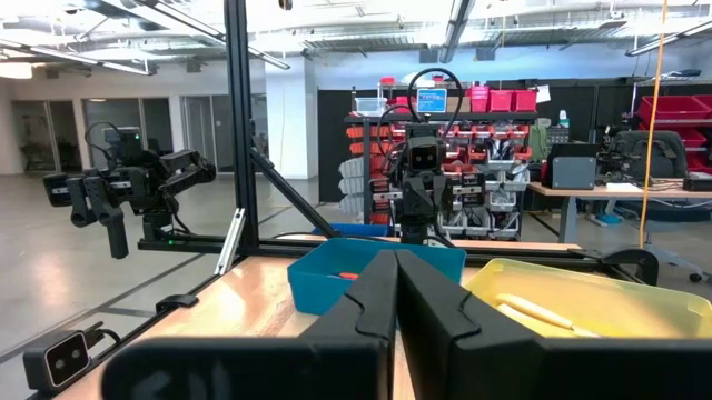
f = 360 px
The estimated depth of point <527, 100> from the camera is 218 centimetres.
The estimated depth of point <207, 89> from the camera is 506 centimetres.
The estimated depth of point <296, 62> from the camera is 523 centimetres.
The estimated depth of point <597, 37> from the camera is 479 centimetres.
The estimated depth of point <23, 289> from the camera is 252 centimetres.
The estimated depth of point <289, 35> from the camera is 494 centimetres.
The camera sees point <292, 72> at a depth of 523 centimetres.
